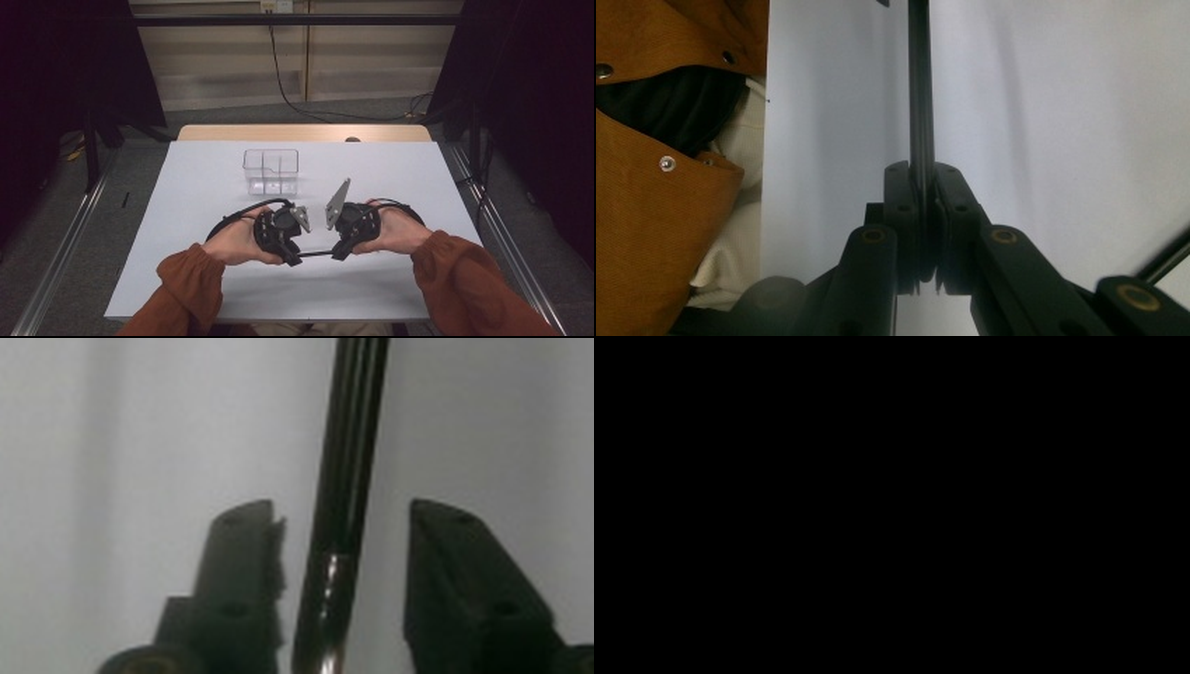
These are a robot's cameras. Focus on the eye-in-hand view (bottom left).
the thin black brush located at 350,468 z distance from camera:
0.10 meters
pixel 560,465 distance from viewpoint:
0.18 meters
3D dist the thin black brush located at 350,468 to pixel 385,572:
0.08 meters
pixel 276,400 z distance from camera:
0.18 meters
